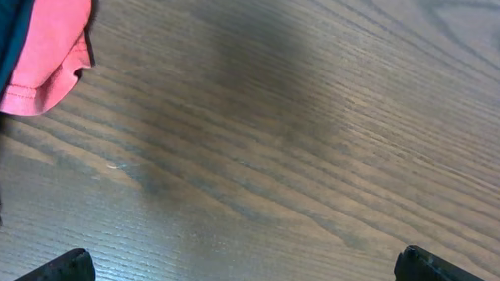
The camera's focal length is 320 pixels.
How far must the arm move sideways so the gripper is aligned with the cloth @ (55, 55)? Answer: Left: 12.4 cm
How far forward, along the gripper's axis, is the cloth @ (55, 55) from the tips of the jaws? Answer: 14.3 cm
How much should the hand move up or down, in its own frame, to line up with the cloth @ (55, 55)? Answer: Up: 3.7 cm
